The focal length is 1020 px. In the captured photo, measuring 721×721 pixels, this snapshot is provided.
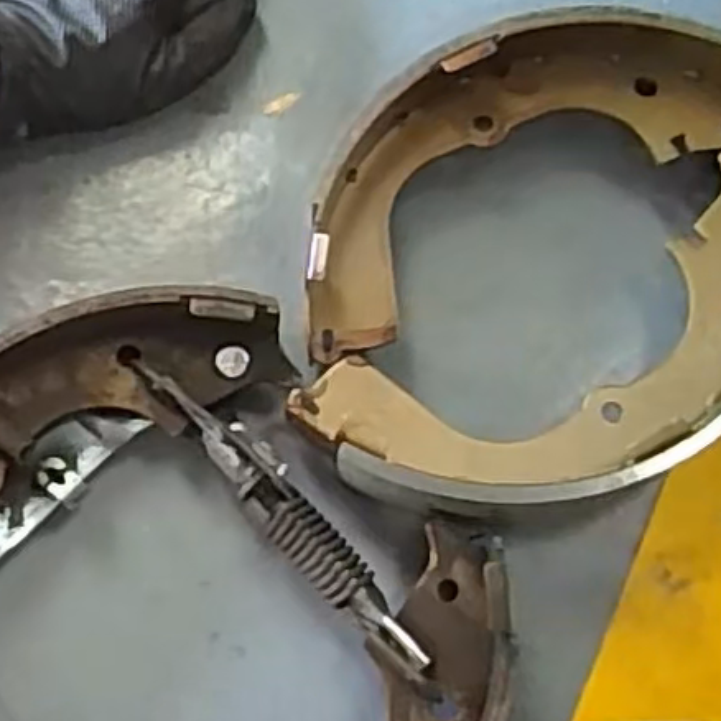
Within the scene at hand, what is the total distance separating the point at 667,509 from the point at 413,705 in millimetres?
139

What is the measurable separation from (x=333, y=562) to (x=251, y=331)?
10.1 cm

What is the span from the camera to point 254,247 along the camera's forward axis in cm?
46.4

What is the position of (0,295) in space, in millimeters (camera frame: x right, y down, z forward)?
(-161, -29, 452)

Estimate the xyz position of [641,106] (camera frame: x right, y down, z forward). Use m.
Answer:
(0.125, -0.114, 0.456)

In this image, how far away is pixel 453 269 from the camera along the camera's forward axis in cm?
47.1

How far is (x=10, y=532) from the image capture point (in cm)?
40.6

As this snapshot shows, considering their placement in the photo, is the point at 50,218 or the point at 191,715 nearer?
the point at 191,715

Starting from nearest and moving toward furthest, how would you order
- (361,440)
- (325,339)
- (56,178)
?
(361,440), (325,339), (56,178)

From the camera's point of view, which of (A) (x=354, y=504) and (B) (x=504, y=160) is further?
(B) (x=504, y=160)

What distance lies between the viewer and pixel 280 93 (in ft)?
1.608

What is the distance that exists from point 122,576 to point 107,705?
0.051 meters

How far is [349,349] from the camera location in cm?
42.3

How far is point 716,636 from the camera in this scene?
419mm

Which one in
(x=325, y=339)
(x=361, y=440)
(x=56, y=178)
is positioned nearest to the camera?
(x=361, y=440)

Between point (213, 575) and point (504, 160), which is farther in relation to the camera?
point (504, 160)

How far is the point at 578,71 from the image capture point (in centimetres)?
46.1

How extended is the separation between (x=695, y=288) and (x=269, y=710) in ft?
0.824

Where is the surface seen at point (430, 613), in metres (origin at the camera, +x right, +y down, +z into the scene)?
(0.027, 0.098, 0.393)

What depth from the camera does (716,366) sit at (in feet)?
1.400

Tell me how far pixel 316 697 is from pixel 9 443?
159mm

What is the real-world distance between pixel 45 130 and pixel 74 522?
0.590ft

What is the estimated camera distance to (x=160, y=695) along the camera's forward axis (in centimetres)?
41.1
